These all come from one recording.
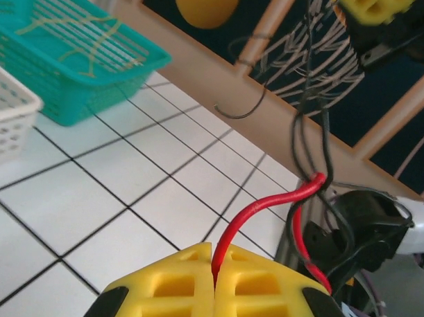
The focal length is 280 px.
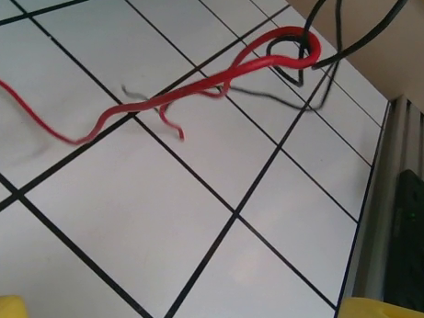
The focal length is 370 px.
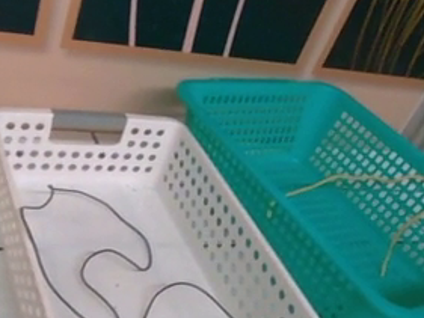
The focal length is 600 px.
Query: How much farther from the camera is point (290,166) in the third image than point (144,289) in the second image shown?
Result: 24.6 in
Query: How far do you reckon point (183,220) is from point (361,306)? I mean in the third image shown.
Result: 7.9 in
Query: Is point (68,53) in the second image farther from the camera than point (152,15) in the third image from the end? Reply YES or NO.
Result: NO
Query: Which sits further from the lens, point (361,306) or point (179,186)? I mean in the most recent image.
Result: point (179,186)
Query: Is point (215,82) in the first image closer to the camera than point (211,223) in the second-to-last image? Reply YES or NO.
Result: NO
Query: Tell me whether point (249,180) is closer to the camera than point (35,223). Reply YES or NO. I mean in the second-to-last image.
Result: NO
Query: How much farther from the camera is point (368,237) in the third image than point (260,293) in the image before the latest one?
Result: 20.0 in
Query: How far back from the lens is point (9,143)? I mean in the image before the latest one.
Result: 7.4 in
